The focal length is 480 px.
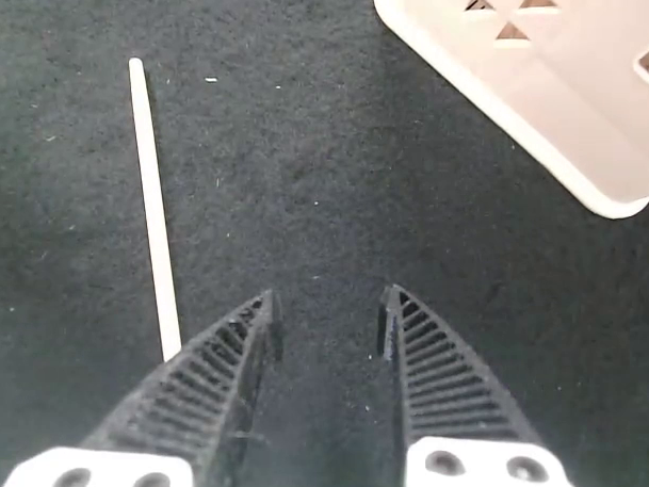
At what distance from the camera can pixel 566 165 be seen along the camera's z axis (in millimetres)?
195

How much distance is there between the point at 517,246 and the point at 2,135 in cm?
18.9

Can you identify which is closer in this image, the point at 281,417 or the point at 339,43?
the point at 281,417

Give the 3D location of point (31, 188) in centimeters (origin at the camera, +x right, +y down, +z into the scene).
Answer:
(-9.8, -1.9, 16.2)

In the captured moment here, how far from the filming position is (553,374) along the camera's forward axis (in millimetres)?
174

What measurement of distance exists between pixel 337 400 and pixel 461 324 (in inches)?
2.04

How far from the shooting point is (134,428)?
0.275 ft

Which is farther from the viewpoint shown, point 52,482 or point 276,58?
point 276,58

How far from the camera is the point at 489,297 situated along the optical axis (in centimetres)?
17.8

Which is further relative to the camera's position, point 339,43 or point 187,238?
point 339,43

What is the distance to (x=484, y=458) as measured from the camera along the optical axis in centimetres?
7.7

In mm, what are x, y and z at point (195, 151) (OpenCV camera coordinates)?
(-47, -33, 174)

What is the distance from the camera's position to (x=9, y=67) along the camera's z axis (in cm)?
17.2

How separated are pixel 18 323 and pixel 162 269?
0.046 metres

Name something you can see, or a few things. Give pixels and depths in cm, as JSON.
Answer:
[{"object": "desk", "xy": [301, 149], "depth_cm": 18.1}, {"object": "loose chopstick", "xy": [151, 203], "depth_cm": 16.6}]

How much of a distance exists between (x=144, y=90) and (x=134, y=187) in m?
0.038

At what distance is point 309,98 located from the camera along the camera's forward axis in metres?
0.188

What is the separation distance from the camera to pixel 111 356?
0.152m
